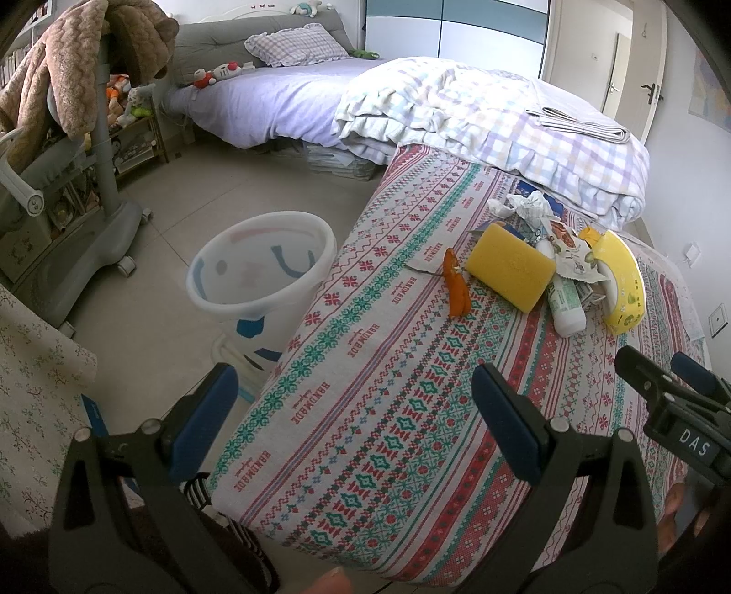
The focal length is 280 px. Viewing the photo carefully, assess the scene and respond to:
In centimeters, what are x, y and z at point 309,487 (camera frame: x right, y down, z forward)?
(-3.1, 13.7, 15.5)

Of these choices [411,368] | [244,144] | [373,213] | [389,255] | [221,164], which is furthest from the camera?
[221,164]

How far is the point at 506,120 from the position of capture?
0.385m

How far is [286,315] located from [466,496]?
226mm

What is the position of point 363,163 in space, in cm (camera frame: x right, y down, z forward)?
(3.5, -45.5, 96.5)

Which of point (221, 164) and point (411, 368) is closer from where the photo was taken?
point (411, 368)

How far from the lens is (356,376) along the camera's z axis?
21.3 centimetres

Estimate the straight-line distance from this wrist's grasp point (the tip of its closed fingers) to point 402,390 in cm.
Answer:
9.7

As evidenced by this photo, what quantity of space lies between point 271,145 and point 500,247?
1.203 m

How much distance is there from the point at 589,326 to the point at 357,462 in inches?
11.73

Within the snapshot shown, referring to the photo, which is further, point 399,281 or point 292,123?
point 292,123

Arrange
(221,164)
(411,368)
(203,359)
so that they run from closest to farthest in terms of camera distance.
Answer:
(411,368) → (203,359) → (221,164)

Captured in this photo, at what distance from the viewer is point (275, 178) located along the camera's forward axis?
39.98 inches

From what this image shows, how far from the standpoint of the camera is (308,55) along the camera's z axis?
1.229 metres

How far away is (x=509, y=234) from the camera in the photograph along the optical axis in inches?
9.82

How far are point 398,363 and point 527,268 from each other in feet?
0.509

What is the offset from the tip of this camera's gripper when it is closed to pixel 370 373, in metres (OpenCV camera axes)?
(0.013, 0.033, 0.085)

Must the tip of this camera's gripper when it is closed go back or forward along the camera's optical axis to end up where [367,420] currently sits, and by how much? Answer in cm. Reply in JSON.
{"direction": "forward", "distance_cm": 6.1}

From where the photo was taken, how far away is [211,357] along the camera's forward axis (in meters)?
0.540

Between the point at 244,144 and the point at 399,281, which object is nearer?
the point at 399,281

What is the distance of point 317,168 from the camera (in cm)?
102.7

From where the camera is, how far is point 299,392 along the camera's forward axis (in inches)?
7.90

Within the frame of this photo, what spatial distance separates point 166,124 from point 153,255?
1021 millimetres

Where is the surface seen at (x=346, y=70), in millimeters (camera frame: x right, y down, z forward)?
(-34, -943, 954)

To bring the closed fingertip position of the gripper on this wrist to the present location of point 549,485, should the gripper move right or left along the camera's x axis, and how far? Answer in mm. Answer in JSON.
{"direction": "right", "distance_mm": 46}

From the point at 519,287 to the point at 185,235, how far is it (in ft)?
3.051

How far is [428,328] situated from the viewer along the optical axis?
0.805ft
